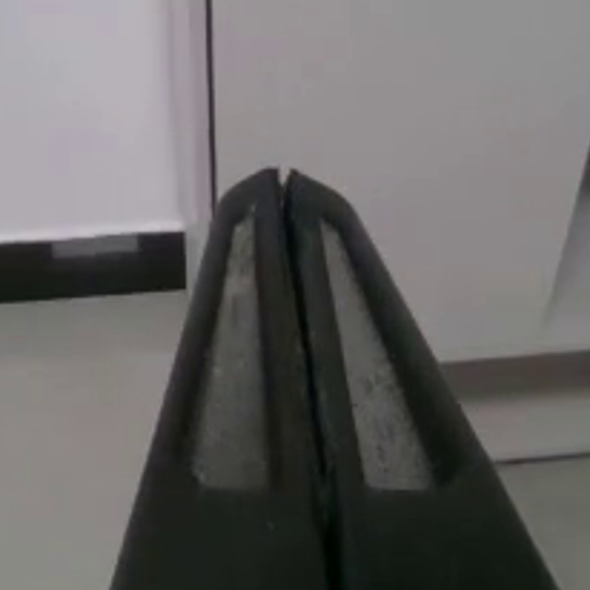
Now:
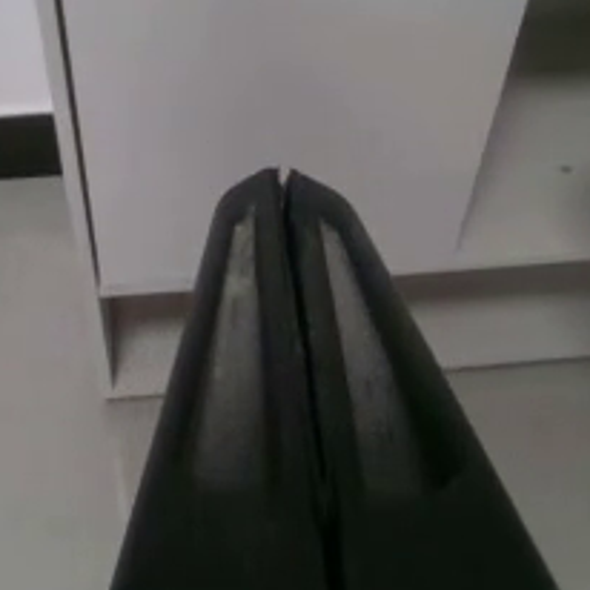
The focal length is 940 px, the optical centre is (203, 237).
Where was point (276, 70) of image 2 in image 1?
[393, 165]
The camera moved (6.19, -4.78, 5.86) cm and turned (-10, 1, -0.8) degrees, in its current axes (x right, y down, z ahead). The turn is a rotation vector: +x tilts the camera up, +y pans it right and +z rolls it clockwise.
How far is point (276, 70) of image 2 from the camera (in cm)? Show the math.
Same point in image 1: (393, 165)
Lens distortion: small
With the camera's turn undone = (393, 165) rotated by (10, -1, 0.8) degrees = (383, -1)
Parallax in x = 383 - 276 = 107 px
Pixels from centre = 383 - 203 = 180 px
Depth = (focal length · move right - pixels from centre · move ahead) / parallax = (940 · 6.19 - 180 · 5.86) / 107 = (5818.6 - 1054.8) / 107 = 4763.8 / 107 = 44.5 cm
